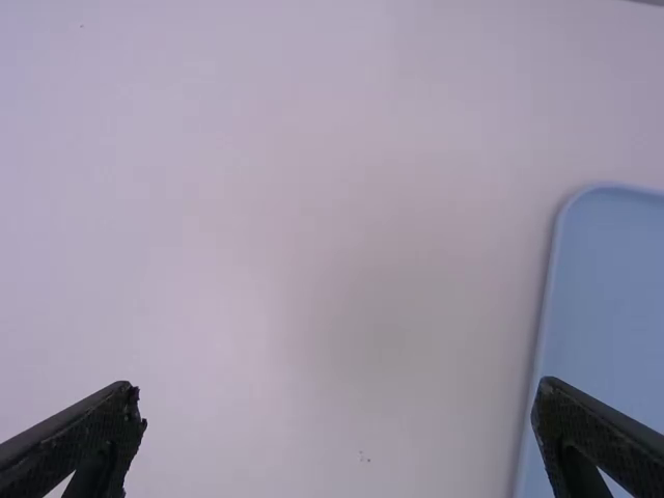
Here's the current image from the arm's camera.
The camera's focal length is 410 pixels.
Operator: Length of the straight line joining point (476, 166) and point (307, 88) (m)?
Robot: 0.129
Operator: What's the straight distance from point (618, 213) over to point (18, 245) (m)?
Robot: 0.409
Operator: Compute the depth of point (307, 88) in camera coordinates. (Unit: m)
Robot: 0.284
Operator: Looking at this photo, what's the depth of point (618, 213) (m)?
Robot: 0.272
Operator: Next, the distance between point (287, 117) and point (515, 107). (Unit: m)
Robot: 0.158
Operator: Point (122, 447) or point (476, 166): which one is farther away from the camera?
Robot: point (476, 166)
